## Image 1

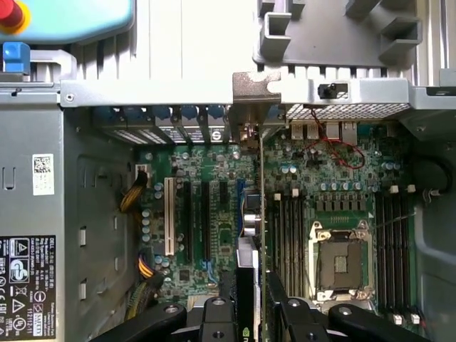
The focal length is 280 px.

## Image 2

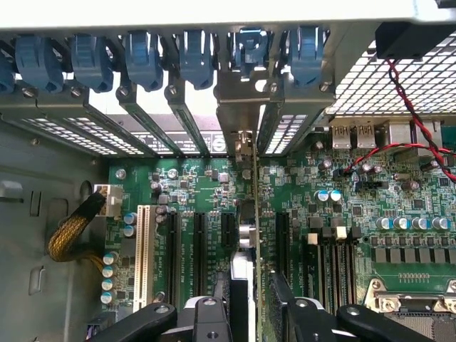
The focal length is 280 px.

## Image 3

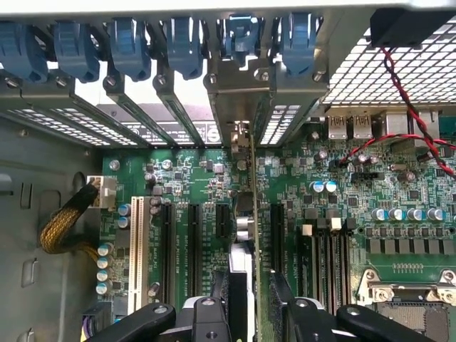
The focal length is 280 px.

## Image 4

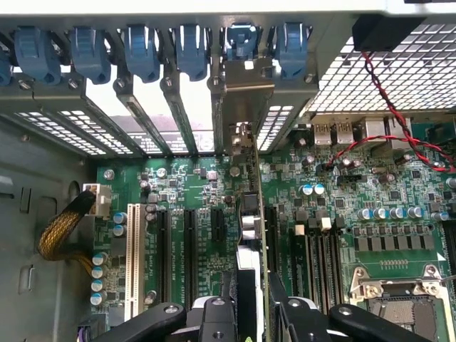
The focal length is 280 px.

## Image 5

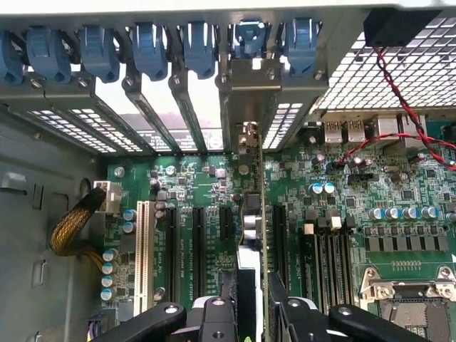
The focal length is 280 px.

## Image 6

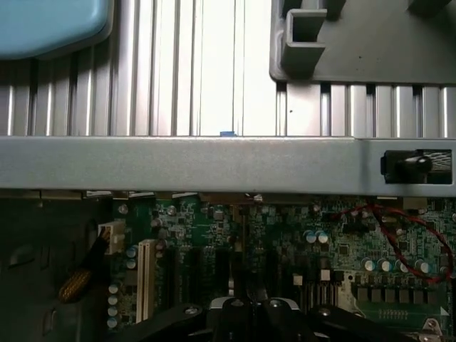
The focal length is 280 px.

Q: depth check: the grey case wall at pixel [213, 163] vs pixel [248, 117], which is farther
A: pixel [248, 117]
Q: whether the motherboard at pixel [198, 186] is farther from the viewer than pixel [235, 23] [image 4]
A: yes
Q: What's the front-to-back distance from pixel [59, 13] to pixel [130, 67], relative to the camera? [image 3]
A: ~3.1 centimeters
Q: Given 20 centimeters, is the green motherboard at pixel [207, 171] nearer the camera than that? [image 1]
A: no
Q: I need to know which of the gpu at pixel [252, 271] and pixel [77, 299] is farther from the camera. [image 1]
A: pixel [77, 299]
